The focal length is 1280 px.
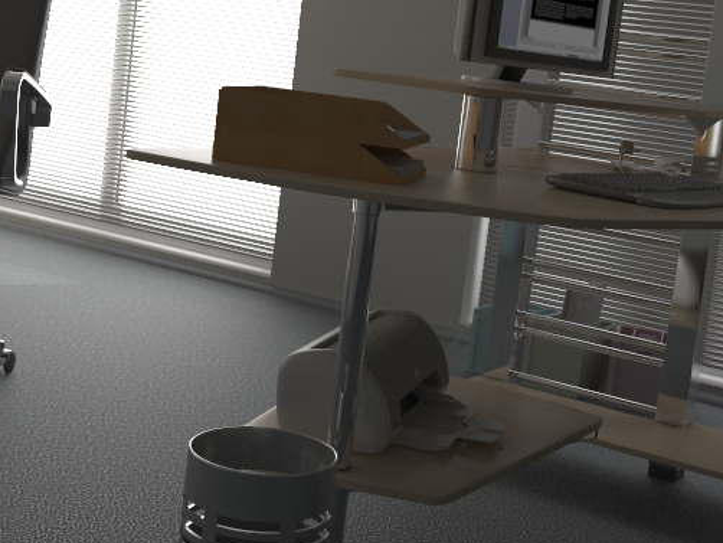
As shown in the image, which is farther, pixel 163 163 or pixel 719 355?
pixel 719 355

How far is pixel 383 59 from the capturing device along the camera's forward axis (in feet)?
14.4

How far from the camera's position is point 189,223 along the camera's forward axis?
16.5ft

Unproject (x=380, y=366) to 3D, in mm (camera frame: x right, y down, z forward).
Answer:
(33, 157, 2144)

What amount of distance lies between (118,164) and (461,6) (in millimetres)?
2895

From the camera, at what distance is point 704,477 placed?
312 cm

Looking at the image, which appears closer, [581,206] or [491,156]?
[581,206]

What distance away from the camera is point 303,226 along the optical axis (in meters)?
4.63

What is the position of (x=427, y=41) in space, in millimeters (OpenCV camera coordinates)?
(222, -781, 4283)

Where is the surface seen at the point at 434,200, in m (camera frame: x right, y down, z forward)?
(0.10, -0.10, 1.84)

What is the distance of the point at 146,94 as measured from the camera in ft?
16.6

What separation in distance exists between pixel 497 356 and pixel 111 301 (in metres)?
1.55

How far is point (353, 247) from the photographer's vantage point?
1963 millimetres

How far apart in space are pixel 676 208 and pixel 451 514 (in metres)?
0.90

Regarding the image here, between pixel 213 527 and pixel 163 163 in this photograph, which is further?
pixel 163 163

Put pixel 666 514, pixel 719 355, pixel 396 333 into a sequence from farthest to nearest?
pixel 719 355 > pixel 666 514 > pixel 396 333

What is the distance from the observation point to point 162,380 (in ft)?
11.2

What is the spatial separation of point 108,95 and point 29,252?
79 centimetres

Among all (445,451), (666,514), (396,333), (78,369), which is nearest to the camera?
(445,451)

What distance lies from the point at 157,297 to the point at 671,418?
202cm

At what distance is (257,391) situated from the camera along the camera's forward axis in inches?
135

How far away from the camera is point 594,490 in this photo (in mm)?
2934

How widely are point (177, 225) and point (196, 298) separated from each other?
2.49 feet
